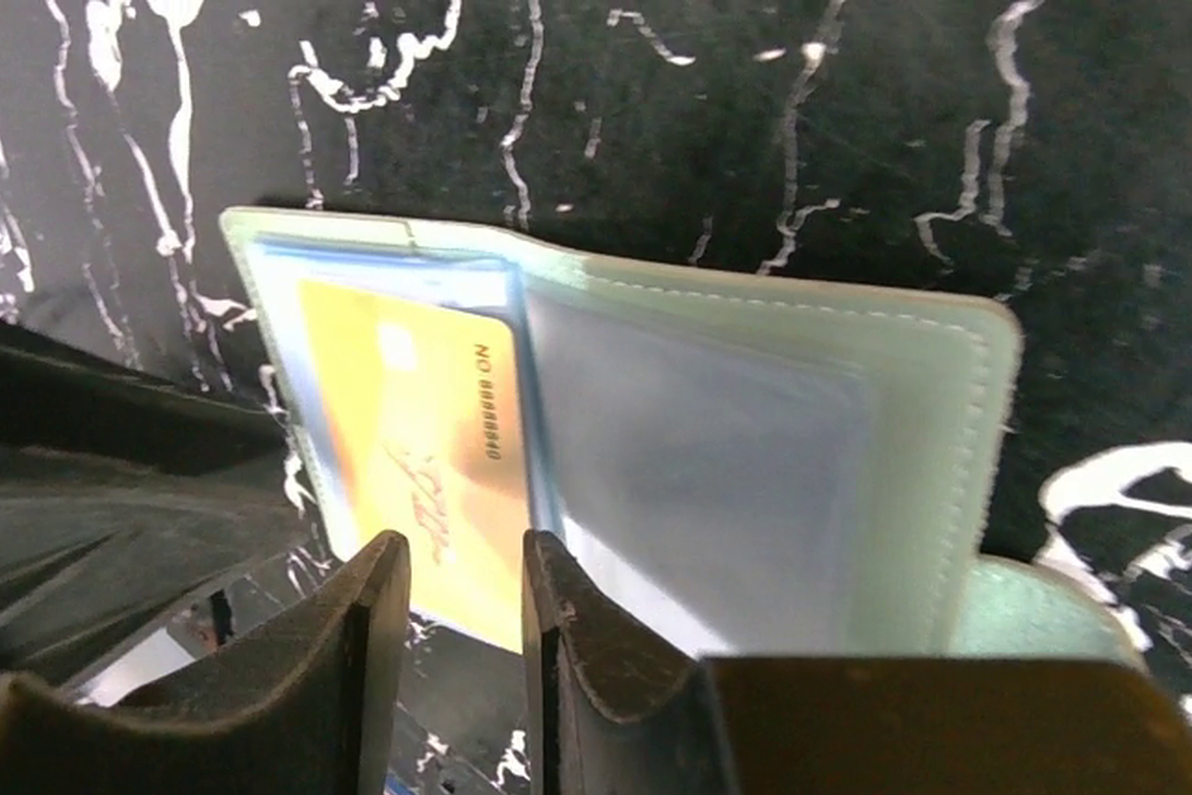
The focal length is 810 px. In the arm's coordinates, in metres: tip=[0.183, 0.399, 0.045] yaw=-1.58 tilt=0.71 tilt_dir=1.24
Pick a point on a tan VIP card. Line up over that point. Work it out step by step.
Tan VIP card: pixel (416, 362)
Spot straight below the gripper: (523, 494)
Offset right in the image ≈ -0.026 m
Offset up in the image ≈ 0.022 m
Image right, in the arm's axes = (cos(yaw), sin(yaw)) = (cos(-1.58), sin(-1.58)) = (-0.009, -1.000)
Image up, in the arm's axes = (-sin(yaw), cos(yaw)) = (1.000, -0.009)
Move = offset right × image right + offset up × image up = -0.026 × (-0.009, -1.000) + 0.022 × (1.000, -0.009) = (0.022, 0.026) m
Goal = tip + move = (0.183, 0.399) + (0.022, 0.026) = (0.205, 0.425) m
Distance to move = √(0.022² + 0.026²) = 0.034 m
Lined up already (within 0.02 m)? 0.034 ≥ 0.02, so no
